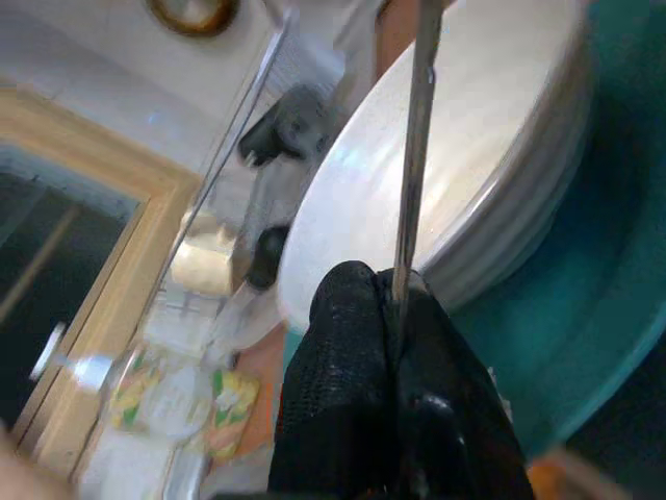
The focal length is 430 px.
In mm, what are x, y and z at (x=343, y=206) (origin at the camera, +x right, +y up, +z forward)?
(4, 24, 241)

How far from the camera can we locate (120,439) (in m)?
0.435

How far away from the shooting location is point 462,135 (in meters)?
0.216

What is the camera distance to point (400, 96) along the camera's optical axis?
22.9 centimetres

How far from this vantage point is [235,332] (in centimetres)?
46.3

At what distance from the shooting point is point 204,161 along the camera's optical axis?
0.722 meters

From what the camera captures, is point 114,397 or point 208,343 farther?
point 208,343

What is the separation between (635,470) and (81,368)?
384 millimetres

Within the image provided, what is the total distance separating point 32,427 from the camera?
43.5cm

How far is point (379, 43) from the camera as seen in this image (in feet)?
1.795

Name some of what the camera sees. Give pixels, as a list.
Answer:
- thin metal utensil [416,135]

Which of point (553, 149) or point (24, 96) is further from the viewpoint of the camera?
point (24, 96)

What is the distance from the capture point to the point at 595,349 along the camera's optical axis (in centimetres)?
10.5

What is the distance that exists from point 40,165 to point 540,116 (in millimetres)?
731

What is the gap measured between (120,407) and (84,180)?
43.7 centimetres

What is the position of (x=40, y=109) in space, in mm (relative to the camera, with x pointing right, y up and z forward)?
(-437, 205, 612)

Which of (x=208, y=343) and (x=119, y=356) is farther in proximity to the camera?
(x=208, y=343)

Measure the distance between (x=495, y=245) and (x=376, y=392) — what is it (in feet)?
0.222
